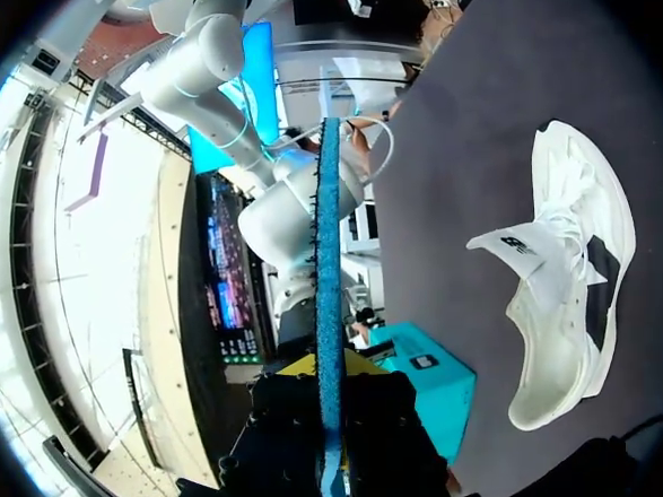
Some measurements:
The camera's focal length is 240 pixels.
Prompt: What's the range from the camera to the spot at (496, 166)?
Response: It's roughly 27.8 cm from the lens.

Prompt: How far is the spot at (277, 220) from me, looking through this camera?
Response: I'd say 29.5 cm.

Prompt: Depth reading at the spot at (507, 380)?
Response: That's 25.7 cm.

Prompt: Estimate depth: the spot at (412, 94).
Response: Approximately 47.9 cm.

